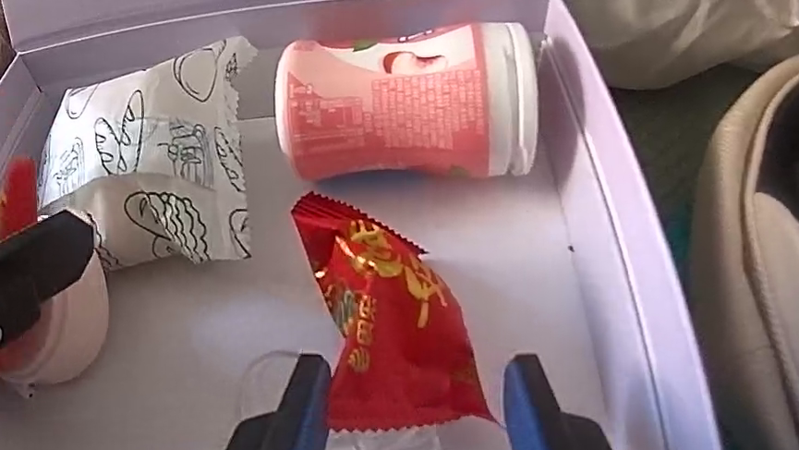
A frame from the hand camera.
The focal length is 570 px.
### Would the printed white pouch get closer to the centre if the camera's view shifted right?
No

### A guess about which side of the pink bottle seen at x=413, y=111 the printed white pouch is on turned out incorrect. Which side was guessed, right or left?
Right

